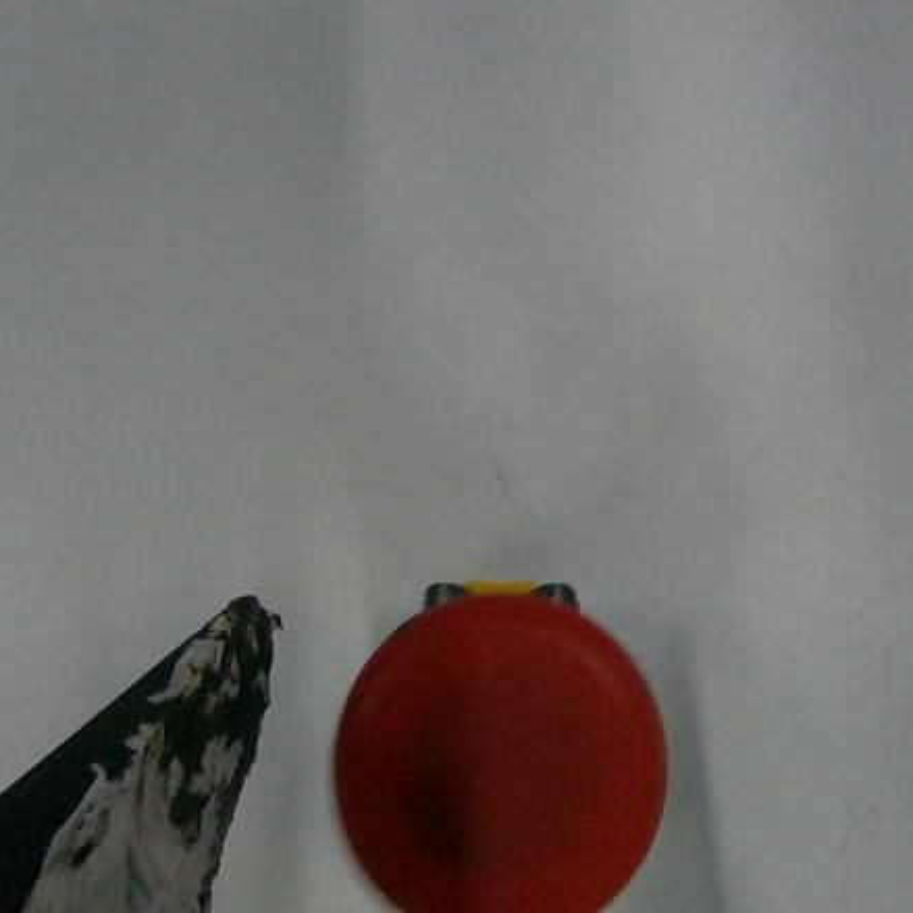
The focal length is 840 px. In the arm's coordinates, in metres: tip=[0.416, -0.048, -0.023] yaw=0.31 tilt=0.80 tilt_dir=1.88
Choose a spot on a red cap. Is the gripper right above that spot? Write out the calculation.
Red cap: at (500, 753)
Going straight down, the gripper lands at: (621, 622)
Gap right in the picture ~ -0.015 m
Gap up in the picture ~ -0.015 m
Picture right, in the arm's axes = (cos(yaw), sin(yaw)) = (cos(0.31), sin(0.31)) = (0.952, 0.305)
Picture up, in the arm's axes = (-sin(yaw), cos(yaw)) = (-0.305, 0.952)
Move = gap right * picture right + gap up * picture up = -0.015 * (0.952, 0.305) + (-0.015) * (-0.305, 0.952) = (-0.010, -0.019) m
Target = tip + move = (0.416, -0.048) + (-0.010, -0.019) = (0.406, -0.067) m
Distance to move = sqrt((-0.010)**2 + (-0.019)**2) = 0.021 m
Lined up (within 0.02 m)? 0.021 >= 0.02, so no
